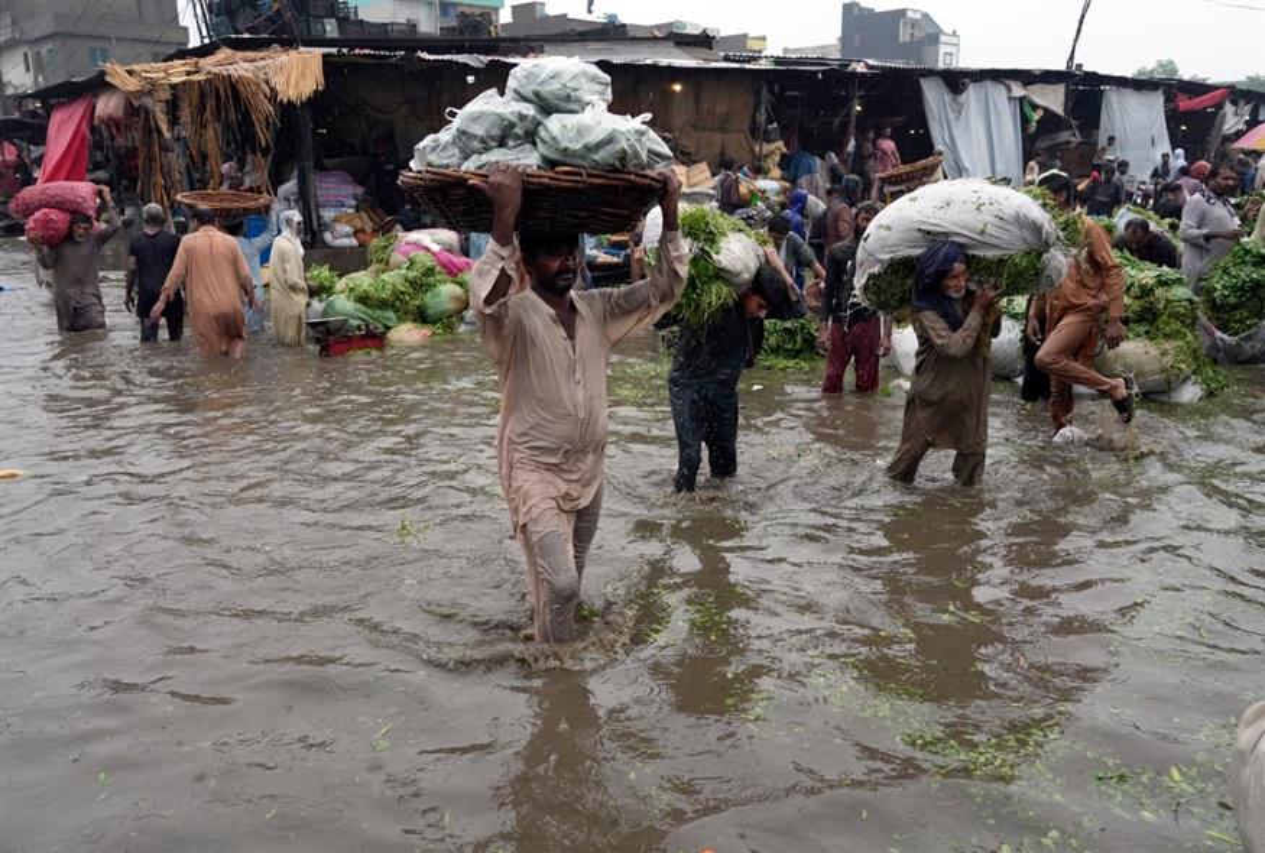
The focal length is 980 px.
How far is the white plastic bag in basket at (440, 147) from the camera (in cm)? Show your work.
Opposite edges: (410, 161), (464, 161)
Physical size ≈ 18.9 cm
Size in pixels = 464 − 410 = 54 px
Distance from the camera = focal length × physical size / size in pixels = 980 × 18.9 / 54 = 343.0 cm
